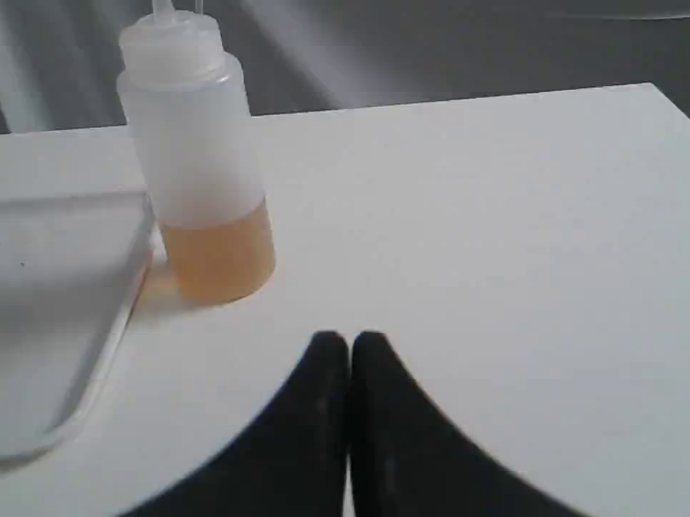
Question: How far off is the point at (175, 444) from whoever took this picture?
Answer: 0.327 meters

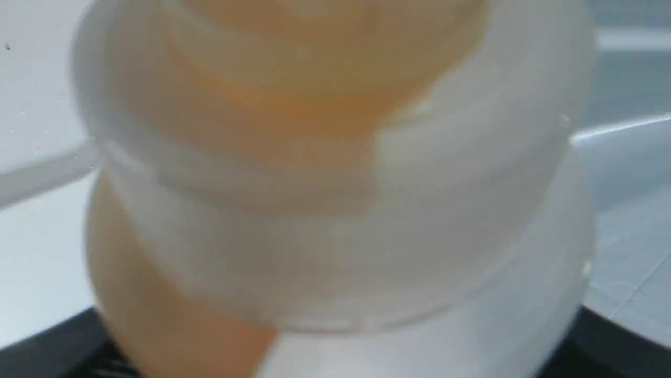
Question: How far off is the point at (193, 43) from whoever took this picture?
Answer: 0.326 meters

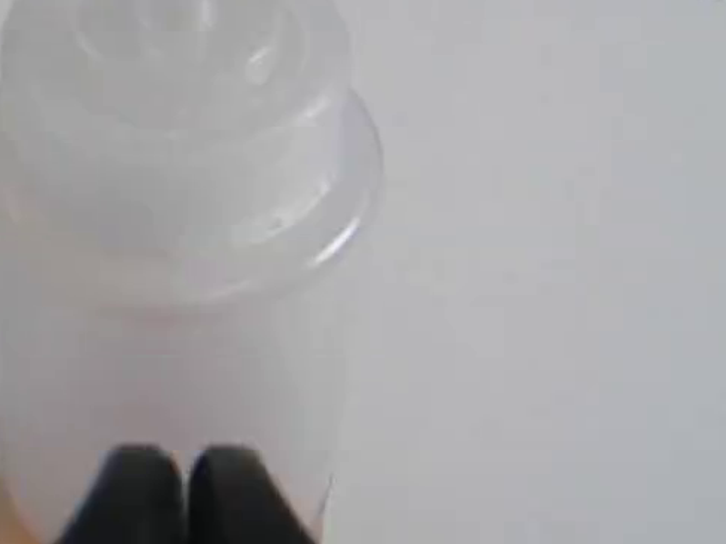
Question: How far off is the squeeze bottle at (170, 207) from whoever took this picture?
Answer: 0.186 meters

